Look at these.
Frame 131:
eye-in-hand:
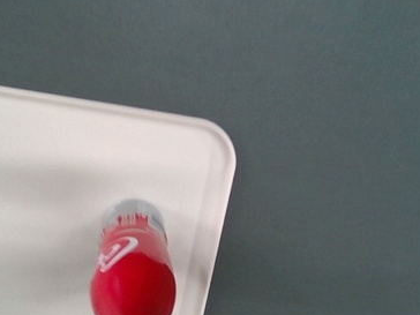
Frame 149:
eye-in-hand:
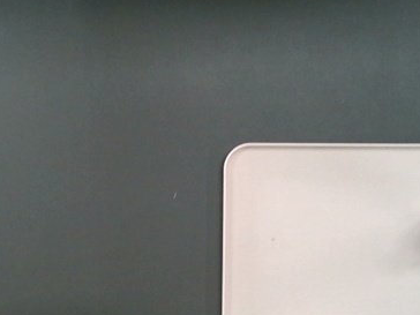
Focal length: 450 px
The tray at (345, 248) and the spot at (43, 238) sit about 0.415 meters from each other.
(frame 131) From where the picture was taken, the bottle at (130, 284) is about 0.237 meters away.
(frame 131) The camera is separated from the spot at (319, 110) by 0.370 meters.
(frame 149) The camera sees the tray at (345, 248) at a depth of 0.618 meters.
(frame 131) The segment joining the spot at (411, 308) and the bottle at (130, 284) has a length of 0.309 meters.
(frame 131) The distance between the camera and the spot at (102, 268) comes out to 0.256 meters.
